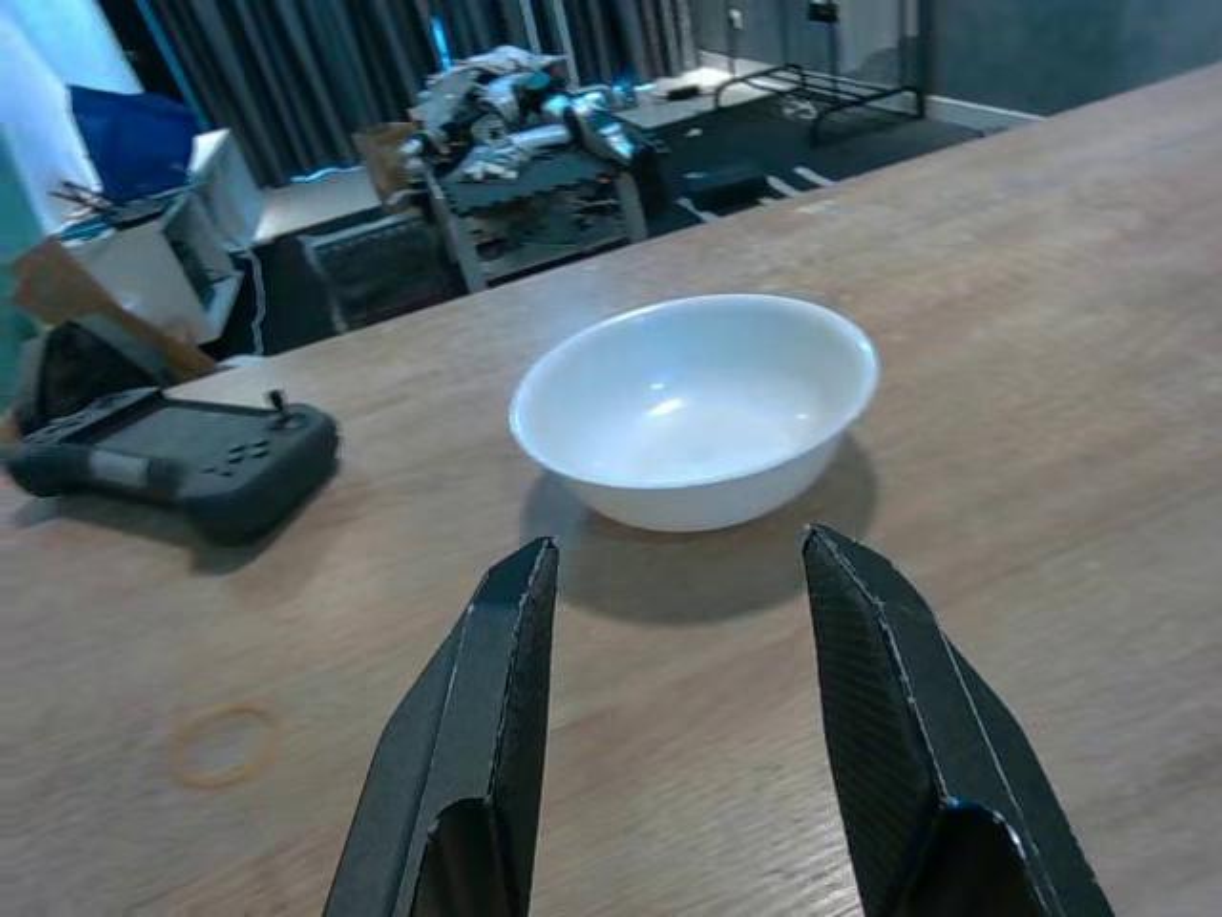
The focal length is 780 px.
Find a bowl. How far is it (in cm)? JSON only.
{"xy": [684, 415], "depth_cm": 37.9}
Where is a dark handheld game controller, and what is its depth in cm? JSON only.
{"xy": [235, 467], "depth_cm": 37.7}
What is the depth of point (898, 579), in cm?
9.0
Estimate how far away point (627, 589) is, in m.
0.302
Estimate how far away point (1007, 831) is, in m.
0.063
